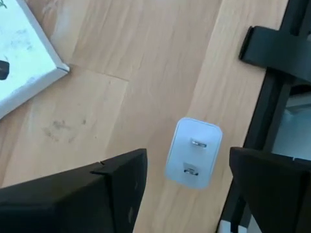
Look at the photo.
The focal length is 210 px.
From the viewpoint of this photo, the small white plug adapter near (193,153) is 10 centimetres away.
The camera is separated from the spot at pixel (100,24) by 16 centimetres.
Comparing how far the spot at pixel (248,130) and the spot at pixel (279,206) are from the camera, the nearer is the spot at pixel (279,206).
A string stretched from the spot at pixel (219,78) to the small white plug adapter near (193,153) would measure 7 centimetres.
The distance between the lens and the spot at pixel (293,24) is 14 centimetres.
